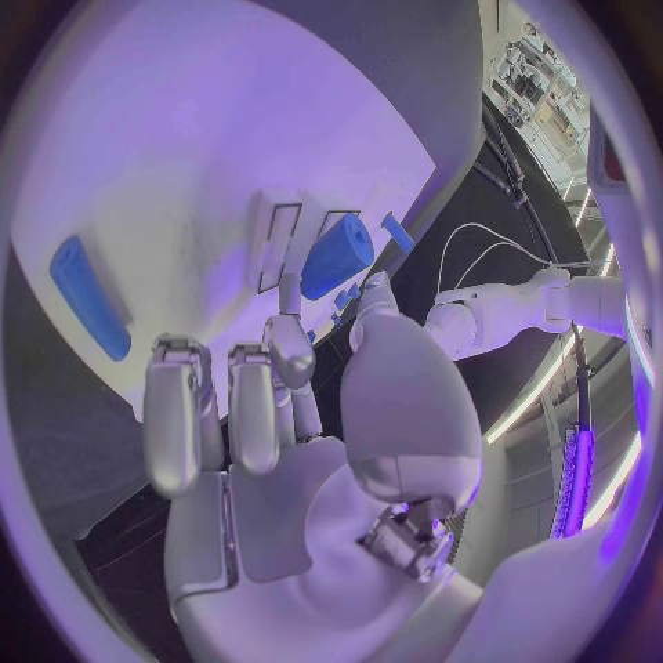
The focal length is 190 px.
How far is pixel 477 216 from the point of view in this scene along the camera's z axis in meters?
0.466

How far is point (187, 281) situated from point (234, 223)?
3.5 cm

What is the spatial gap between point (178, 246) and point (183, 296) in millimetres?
27

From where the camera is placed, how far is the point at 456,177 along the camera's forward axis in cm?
34.8

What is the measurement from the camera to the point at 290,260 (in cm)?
11.8

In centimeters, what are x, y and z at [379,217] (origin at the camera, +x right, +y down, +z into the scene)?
(6.4, -10.7, 20.0)

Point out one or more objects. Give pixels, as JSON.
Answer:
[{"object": "flat bar", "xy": [89, 294]}]

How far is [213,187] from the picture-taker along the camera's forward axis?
61 mm

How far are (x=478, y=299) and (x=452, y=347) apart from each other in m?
0.096

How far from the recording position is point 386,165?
13.4 cm

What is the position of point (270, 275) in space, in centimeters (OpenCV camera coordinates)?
(-3.6, -2.9, 11.6)

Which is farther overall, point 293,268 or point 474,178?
point 474,178

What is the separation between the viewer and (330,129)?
7.8 centimetres

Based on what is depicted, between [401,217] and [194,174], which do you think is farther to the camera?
[401,217]

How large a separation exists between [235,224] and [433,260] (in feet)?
2.317

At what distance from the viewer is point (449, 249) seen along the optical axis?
1.849 ft

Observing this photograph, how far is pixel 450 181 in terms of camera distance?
0.333 meters

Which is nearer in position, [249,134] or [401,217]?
[249,134]
